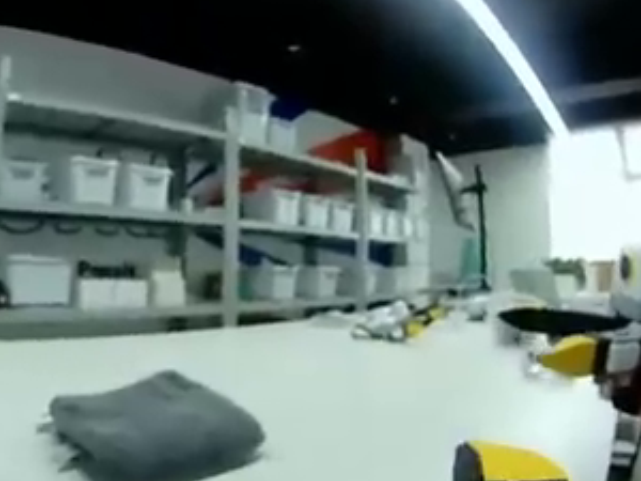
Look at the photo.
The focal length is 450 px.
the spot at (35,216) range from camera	2.39m
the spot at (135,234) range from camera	2.97m
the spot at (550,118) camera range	4.57m
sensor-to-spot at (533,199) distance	5.75m
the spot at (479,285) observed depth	2.21m
